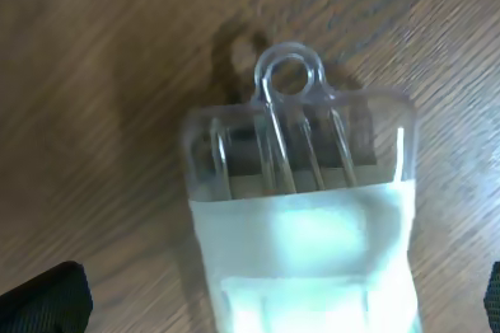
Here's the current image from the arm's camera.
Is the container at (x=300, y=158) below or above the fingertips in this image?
above
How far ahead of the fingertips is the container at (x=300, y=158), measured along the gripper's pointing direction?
0.056 meters
